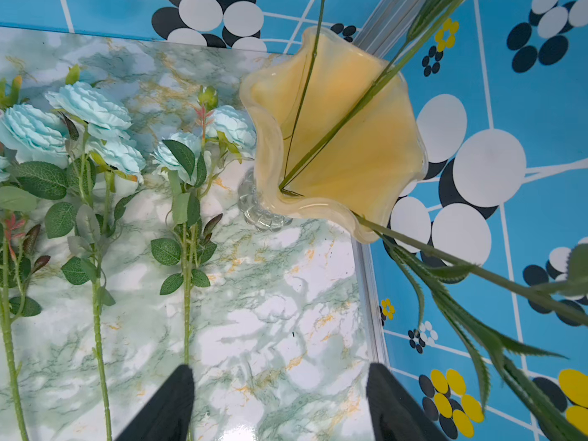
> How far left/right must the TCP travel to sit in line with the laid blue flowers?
Should be 245 mm to the left.
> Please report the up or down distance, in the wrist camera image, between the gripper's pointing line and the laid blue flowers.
Moving 38 mm up aligns it.
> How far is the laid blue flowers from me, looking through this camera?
It's roughly 280 mm from the lens.
